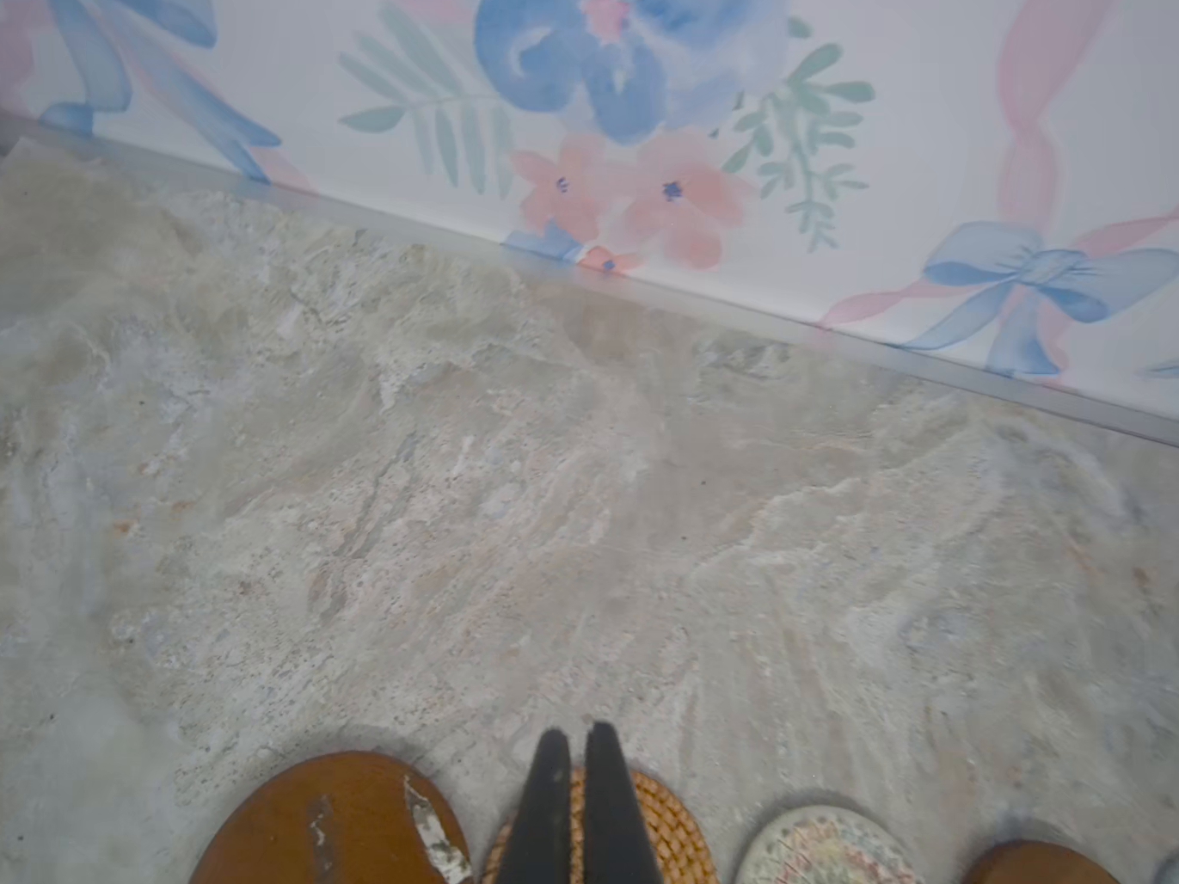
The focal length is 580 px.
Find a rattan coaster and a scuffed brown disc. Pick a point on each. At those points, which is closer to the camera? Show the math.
Rattan coaster: pixel (676, 836), depth ≈ 25.9 cm
Scuffed brown disc: pixel (320, 857), depth ≈ 23.0 cm
Comparison: 23.0 < 25.9
Closer to the camera: scuffed brown disc
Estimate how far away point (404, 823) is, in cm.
23.9
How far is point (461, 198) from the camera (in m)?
0.377
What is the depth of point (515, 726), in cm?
27.0
